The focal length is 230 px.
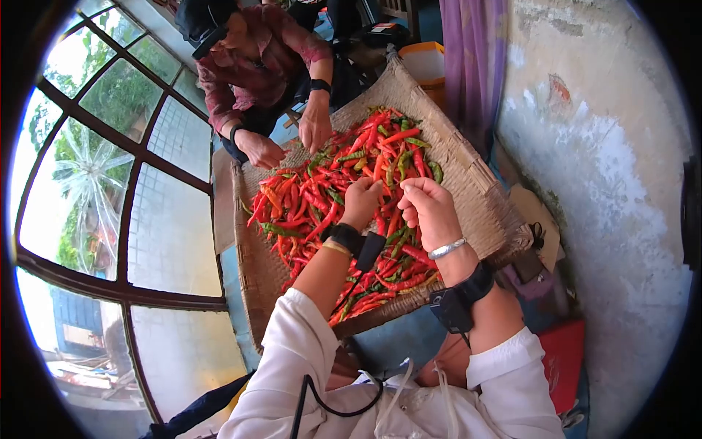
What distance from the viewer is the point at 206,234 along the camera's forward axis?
1097 millimetres

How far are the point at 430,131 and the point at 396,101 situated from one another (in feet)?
0.52

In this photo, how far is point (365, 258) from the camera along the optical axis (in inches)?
14.58

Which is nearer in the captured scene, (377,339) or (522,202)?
(522,202)

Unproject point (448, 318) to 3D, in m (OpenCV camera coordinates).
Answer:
(0.106, 0.121, 0.225)

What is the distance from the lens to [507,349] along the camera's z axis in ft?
0.64

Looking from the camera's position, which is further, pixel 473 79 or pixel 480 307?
pixel 473 79

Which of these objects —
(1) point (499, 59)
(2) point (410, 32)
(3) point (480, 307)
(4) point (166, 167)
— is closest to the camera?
(3) point (480, 307)

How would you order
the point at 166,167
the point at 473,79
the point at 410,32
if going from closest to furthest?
the point at 473,79, the point at 410,32, the point at 166,167

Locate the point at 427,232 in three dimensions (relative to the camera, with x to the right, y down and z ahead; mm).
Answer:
(90, 25, 273)

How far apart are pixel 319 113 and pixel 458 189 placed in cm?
37.6

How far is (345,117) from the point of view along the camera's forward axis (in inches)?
24.59

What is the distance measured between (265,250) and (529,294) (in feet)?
2.38

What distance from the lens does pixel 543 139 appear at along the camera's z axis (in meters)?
0.40

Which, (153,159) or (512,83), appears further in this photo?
(153,159)

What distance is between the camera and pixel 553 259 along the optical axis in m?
0.45

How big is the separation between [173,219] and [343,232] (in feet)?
3.55

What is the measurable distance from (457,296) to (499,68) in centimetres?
52.9

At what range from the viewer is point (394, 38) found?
67.7cm

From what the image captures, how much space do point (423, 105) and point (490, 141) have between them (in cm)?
31.7

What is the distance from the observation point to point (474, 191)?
15.19 inches

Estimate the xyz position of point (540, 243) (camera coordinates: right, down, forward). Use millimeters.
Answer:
(522, 85, 476)

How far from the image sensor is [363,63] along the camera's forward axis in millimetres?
729
